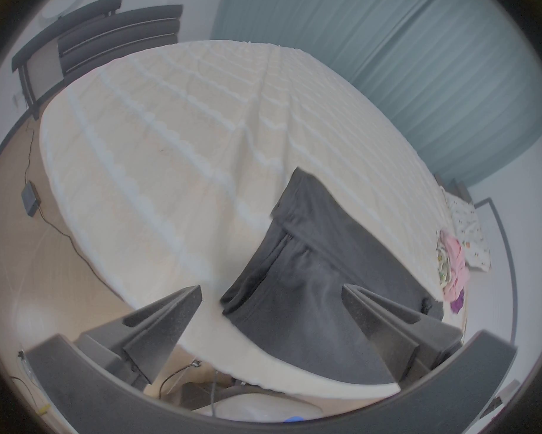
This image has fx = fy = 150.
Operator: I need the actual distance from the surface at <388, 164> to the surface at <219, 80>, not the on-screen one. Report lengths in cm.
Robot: roughly 51.0 cm
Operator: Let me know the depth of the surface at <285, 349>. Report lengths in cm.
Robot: roughly 11.5 cm
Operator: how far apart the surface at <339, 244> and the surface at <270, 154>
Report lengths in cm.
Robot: roughly 15.3 cm
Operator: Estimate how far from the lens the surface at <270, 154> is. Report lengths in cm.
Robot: roughly 20.5 cm
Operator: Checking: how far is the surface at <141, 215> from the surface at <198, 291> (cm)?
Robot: roughly 9.2 cm
